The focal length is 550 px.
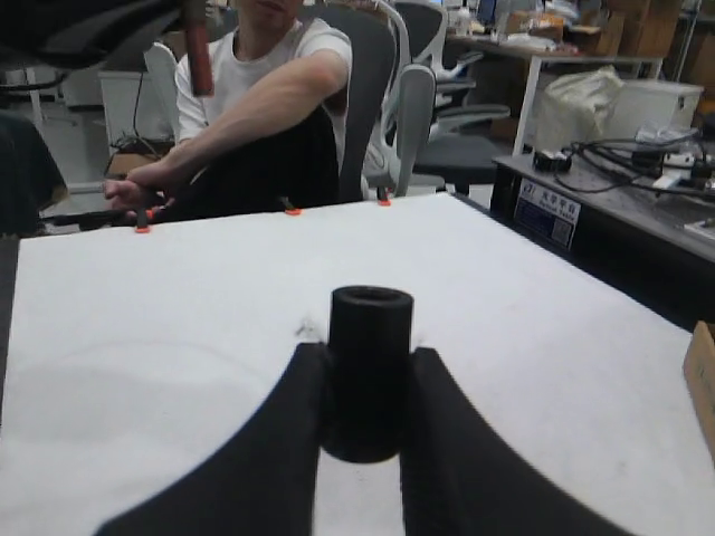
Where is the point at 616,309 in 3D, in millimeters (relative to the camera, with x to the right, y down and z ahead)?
(268, 71, 583)

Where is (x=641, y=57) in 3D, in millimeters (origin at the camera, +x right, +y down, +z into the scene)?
(1558, -1041, 3077)

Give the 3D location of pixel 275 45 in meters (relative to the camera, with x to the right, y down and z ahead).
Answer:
(-0.165, -0.371, 1.025)

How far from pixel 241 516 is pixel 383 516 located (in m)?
0.309

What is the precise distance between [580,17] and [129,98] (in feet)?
8.058

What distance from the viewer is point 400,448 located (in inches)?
4.03

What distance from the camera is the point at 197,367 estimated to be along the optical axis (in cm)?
46.0

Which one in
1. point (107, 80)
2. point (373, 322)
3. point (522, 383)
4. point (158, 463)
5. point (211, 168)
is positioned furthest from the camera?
point (107, 80)

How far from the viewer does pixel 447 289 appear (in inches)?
23.86

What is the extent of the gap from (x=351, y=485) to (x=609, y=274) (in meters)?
0.492

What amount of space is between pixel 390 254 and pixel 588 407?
1.004 feet

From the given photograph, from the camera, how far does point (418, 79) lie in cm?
126.4

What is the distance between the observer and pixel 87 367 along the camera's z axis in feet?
1.482

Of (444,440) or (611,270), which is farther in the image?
(611,270)

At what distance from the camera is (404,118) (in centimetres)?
135.7

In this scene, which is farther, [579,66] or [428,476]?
[579,66]

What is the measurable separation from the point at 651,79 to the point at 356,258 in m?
3.163

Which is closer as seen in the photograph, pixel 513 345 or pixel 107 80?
pixel 513 345

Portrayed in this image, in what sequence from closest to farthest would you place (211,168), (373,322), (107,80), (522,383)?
(373,322)
(522,383)
(211,168)
(107,80)

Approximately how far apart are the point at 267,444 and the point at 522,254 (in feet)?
2.164

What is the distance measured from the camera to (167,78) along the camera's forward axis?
4.055 ft

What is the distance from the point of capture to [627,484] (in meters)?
0.372

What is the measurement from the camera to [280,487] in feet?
0.223
